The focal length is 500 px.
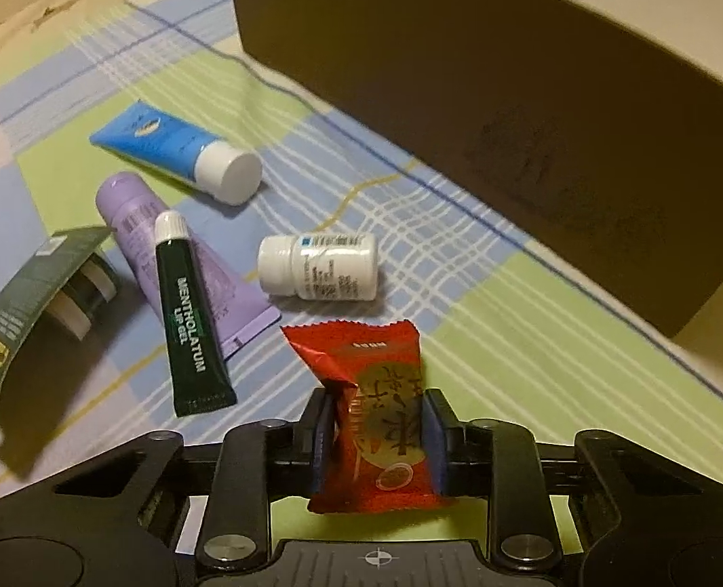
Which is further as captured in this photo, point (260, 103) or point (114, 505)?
point (260, 103)

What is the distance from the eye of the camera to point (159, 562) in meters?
0.052

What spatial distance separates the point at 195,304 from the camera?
190 mm

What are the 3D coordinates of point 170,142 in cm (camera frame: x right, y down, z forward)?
(-10.2, -7.9, 24.7)

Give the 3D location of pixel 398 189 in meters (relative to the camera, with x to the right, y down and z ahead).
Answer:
(0.018, -0.051, 0.248)

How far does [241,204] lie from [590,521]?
8.55 inches

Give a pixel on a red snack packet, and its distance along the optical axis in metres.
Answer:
(373, 421), 0.129 metres

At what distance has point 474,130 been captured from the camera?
0.700ft

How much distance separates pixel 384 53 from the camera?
0.225 meters

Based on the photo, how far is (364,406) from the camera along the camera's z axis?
13.2 cm

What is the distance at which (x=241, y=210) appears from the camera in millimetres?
245

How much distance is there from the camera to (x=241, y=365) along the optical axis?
0.646ft

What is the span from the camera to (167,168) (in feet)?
0.812

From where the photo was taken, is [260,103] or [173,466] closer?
[173,466]

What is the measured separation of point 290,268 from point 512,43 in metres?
0.122

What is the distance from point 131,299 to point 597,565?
0.707 ft

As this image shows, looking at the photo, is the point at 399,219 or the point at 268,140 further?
the point at 268,140

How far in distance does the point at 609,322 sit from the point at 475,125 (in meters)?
0.104
